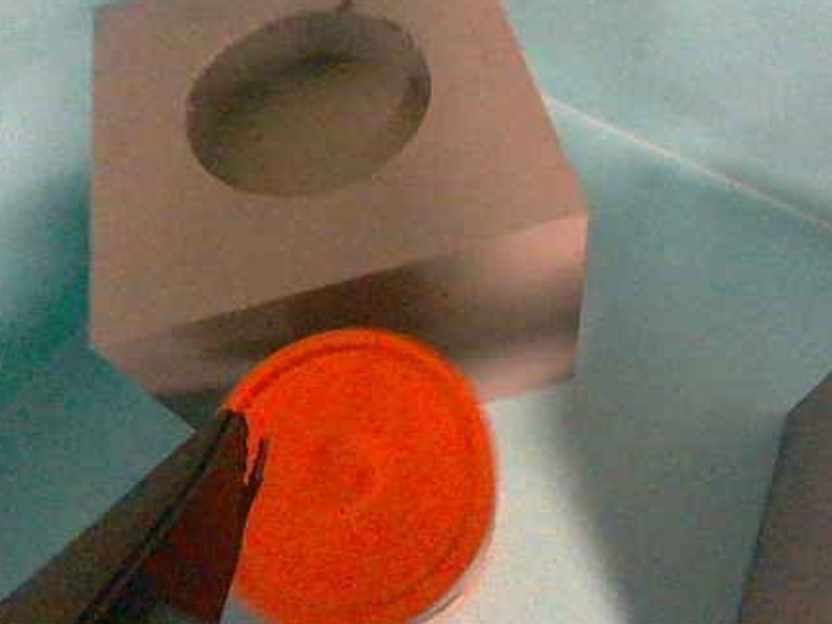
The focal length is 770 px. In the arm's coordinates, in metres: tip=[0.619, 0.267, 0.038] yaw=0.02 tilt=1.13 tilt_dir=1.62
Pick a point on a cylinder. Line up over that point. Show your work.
Cylinder: at (359, 476)
Going straight down, the gripper lands at: (517, 580)
Gap right in the image ≈ -0.025 m
Gap up in the image ≈ -0.001 m
Image right, in the arm's axes = (cos(yaw), sin(yaw)) = (cos(0.02), sin(0.02)) = (1.000, 0.020)
Image up, in the arm's axes = (-sin(yaw), cos(yaw)) = (-0.020, 1.000)
Move = gap right · image right + gap up · image up = -0.025 · (1.000, 0.020) + (-0.001) · (-0.020, 1.000) = (-0.025, -0.002) m
Target = tip + move = (0.619, 0.267) + (-0.025, -0.002) = (0.594, 0.265) m
Length of the move = √((-0.025)² + (-0.002)²) = 0.025 m
Already lined up (within 0.02 m)? 0.025 ≥ 0.02, so no
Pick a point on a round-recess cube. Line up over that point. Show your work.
Round-recess cube: at (330, 178)
Going straight down, the gripper lands at: (517, 580)
Gap right in the image ≈ -0.037 m
Gap up in the image ≈ 0.061 m
Image right, in the arm's axes = (cos(yaw), sin(yaw)) = (cos(0.02), sin(0.02)) = (1.000, 0.020)
Image up, in the arm's axes = (-sin(yaw), cos(yaw)) = (-0.020, 1.000)
Move = gap right · image right + gap up · image up = -0.037 · (1.000, 0.020) + 0.061 · (-0.020, 1.000) = (-0.038, 0.060) m
Target = tip + move = (0.619, 0.267) + (-0.038, 0.060) = (0.581, 0.327) m
Length of the move = √((-0.038)² + 0.060²) = 0.071 m
Already lined up (within 0.02 m)? 0.071 ≥ 0.02, so no
